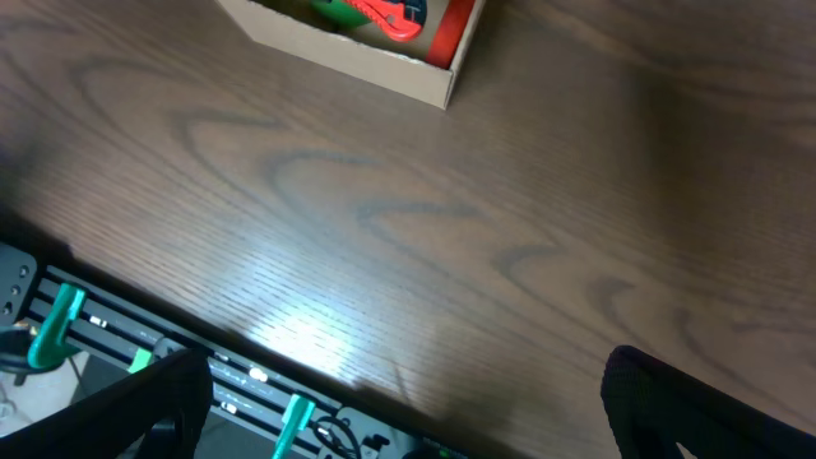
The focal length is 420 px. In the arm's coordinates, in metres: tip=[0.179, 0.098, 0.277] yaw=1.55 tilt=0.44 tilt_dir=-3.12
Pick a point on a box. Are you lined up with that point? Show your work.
Box: pixel (301, 37)
Going straight down, the gripper lands at: (411, 268)
Offset right in the picture: about -0.087 m
Offset up in the picture: about 0.184 m
Picture right, in the arm's axes = (cos(yaw), sin(yaw)) = (cos(1.55), sin(1.55)) = (0.021, 1.000)
Picture up, in the arm's axes = (-sin(yaw), cos(yaw)) = (-1.000, 0.021)
Move = offset right * picture right + offset up * picture up = -0.087 * (0.021, 1.000) + 0.184 * (-1.000, 0.021) = (-0.186, -0.083) m
Goal = tip + move = (0.179, 0.098) + (-0.186, -0.083) = (-0.007, 0.015) m
Distance to move = sqrt((-0.186)^2 + (-0.083)^2) = 0.204 m
Lined up (within 0.02 m)? 0.204 >= 0.02, so no
